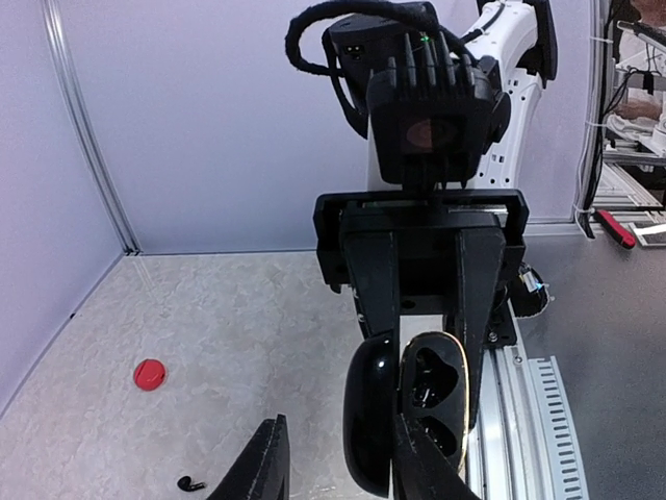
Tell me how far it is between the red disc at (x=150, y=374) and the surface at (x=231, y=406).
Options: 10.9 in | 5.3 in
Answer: 5.3 in
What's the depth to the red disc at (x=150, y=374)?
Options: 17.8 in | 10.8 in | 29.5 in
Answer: 17.8 in
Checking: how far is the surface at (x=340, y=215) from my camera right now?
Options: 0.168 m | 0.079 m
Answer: 0.168 m
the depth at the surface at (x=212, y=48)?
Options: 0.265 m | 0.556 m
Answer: 0.556 m
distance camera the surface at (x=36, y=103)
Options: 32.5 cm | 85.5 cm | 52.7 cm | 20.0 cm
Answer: 52.7 cm
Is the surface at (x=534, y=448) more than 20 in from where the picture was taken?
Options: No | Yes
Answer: No
